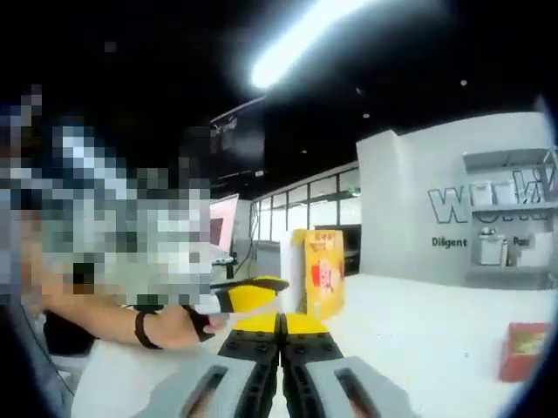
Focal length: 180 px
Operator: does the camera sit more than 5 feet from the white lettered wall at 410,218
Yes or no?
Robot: Yes.
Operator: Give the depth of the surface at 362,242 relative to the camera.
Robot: 9.0 feet.
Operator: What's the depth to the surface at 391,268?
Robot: 7.7 feet.
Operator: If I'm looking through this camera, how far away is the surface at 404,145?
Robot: 7.0 feet.
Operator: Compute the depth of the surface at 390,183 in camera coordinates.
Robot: 7.8 feet.
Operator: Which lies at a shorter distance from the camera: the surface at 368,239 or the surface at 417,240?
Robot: The surface at 417,240.
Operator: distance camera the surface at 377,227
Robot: 8.4 feet.
